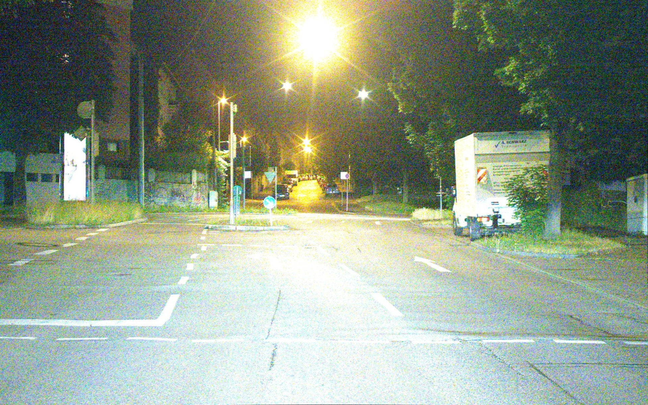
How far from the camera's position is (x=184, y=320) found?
42.9ft

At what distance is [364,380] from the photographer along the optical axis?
30.3 ft

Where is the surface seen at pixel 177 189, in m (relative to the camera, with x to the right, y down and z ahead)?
(-8.88, -0.53, 70.92)

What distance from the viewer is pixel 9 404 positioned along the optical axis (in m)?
8.07

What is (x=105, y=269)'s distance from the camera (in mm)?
20604

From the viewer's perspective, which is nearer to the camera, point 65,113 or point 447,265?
point 447,265

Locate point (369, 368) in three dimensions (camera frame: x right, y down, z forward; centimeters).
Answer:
(41, 145, 994)

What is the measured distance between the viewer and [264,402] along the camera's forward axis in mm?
8265

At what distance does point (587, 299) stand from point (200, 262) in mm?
8632

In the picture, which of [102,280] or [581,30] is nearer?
[102,280]

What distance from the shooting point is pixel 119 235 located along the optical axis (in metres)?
32.6

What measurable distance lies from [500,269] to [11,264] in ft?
30.3

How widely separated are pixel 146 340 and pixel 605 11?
1976 centimetres

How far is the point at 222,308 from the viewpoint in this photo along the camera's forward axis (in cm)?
1454

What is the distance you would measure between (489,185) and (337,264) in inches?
397

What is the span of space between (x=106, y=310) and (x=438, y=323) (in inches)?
163

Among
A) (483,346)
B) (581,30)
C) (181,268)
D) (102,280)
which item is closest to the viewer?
(483,346)

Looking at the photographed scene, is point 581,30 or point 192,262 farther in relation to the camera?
point 581,30

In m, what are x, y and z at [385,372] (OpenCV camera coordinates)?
(0.53, 1.44, 9.61)

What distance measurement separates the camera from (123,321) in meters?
12.9

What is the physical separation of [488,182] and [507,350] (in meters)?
20.7

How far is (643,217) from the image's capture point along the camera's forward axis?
109 feet

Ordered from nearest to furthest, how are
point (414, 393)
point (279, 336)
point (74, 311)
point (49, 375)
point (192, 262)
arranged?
point (414, 393) < point (49, 375) < point (279, 336) < point (74, 311) < point (192, 262)
